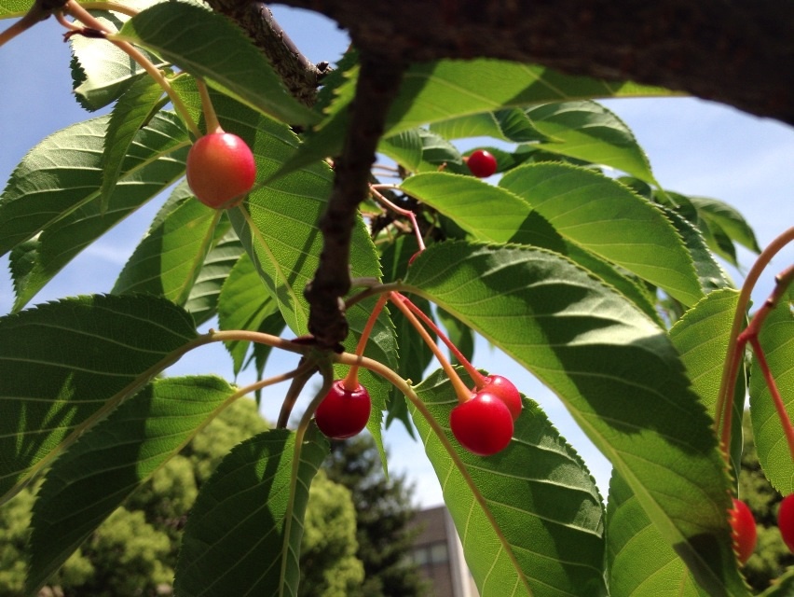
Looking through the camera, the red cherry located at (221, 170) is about 0.183 meters away.
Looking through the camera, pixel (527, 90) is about 0.151 meters away.
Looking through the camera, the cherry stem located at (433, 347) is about 0.209 meters away.
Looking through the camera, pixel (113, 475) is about 0.210 meters away.
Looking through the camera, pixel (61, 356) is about 0.209 meters away.
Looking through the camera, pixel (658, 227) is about 0.238 meters away.
